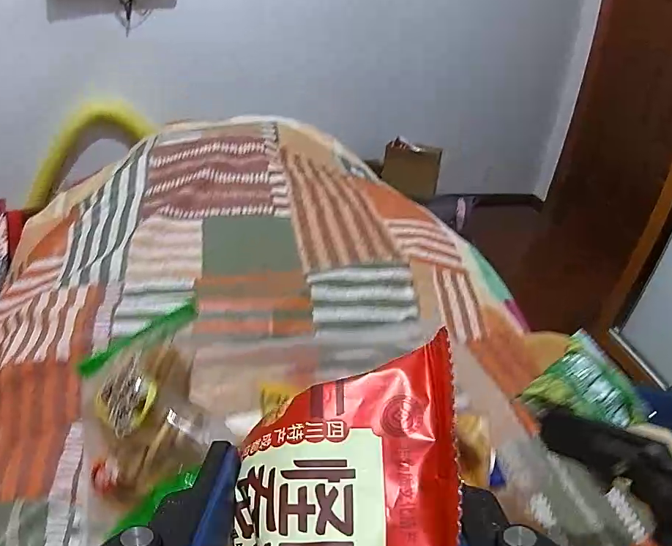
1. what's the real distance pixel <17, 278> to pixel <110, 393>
447 millimetres
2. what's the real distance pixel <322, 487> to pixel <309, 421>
18 millimetres
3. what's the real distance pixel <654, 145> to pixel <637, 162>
123 millimetres
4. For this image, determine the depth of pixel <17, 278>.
482 millimetres
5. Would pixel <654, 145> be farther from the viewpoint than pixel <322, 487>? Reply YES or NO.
YES
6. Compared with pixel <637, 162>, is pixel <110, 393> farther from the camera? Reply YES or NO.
NO
